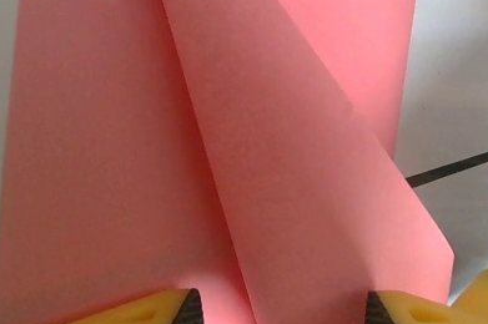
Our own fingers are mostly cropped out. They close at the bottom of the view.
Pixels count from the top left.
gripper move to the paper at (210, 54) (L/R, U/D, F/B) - 1.3 cm left, 4.6 cm up, 1.7 cm forward
